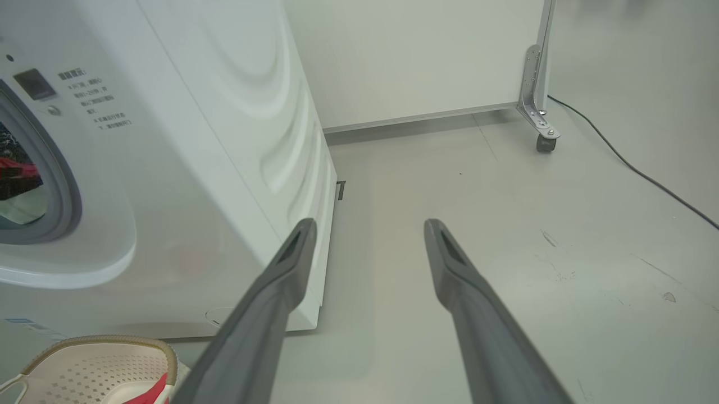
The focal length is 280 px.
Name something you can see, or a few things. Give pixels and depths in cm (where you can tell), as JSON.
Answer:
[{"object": "caster", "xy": [545, 143], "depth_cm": 71.7}, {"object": "black cable", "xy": [633, 168]}]

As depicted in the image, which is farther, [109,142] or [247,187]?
[247,187]

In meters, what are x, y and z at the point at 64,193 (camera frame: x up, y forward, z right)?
(0.032, 0.281, -0.308)

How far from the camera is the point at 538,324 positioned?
0.448m

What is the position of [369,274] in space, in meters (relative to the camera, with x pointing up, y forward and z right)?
(-0.108, 0.584, 0.029)

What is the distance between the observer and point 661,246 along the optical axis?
1.611ft

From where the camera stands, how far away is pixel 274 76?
0.446 meters

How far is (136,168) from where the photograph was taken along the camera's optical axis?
236mm

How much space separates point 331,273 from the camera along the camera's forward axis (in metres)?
0.604

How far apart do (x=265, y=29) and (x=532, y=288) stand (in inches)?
24.84

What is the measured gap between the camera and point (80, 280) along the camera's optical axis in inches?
15.08

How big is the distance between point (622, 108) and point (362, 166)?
843mm

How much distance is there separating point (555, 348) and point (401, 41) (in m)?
0.757

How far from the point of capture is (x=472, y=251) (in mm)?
573

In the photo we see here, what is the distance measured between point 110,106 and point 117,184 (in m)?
0.082

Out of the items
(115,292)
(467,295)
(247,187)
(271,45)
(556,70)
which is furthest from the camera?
(556,70)

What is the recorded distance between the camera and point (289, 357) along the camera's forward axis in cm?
49.1

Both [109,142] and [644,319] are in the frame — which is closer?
[109,142]
